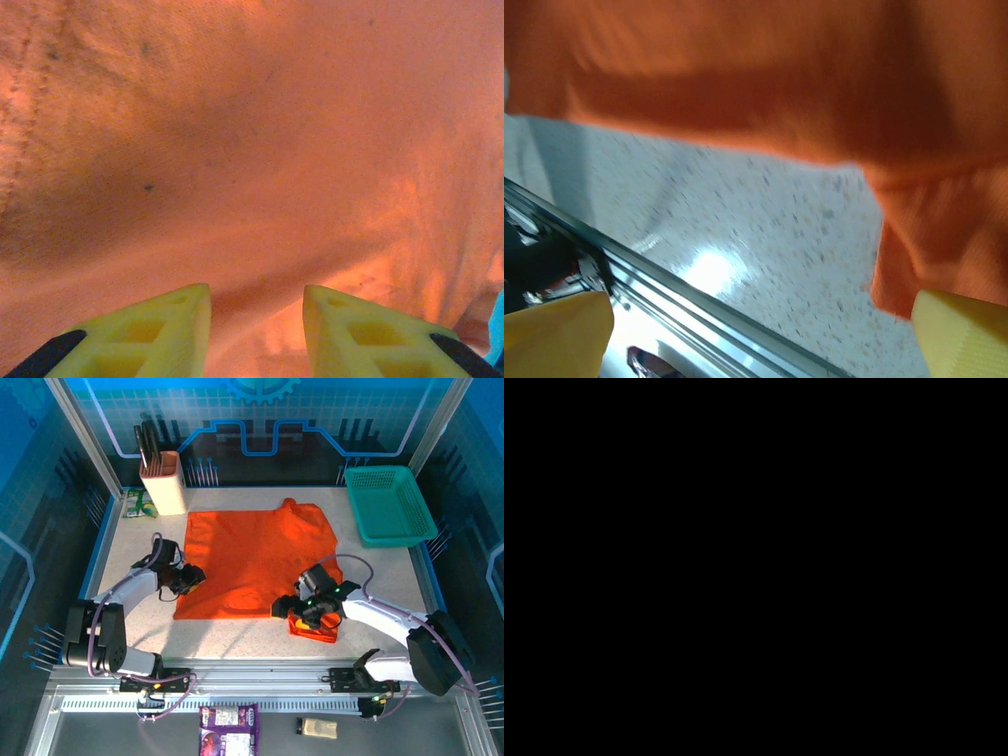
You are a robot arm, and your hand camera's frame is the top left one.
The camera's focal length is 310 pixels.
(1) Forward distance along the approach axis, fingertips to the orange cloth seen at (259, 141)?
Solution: 7 cm.
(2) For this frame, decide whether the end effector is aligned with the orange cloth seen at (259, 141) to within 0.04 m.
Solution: Yes.
